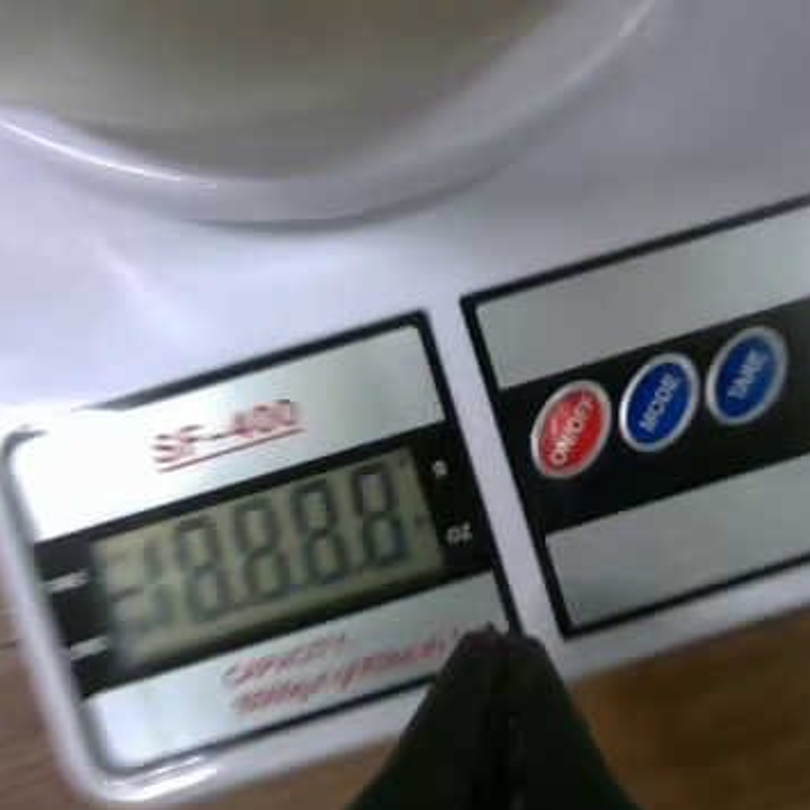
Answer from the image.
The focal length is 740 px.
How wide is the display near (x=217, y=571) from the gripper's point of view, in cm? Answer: I'd put it at 2 centimetres.
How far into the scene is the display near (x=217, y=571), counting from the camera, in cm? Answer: About 11 centimetres.
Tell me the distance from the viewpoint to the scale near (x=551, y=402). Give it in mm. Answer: Roughly 114 millimetres.
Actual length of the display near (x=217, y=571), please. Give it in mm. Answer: around 50 millimetres
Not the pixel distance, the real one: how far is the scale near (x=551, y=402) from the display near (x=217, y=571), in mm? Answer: It comes to 57 millimetres.
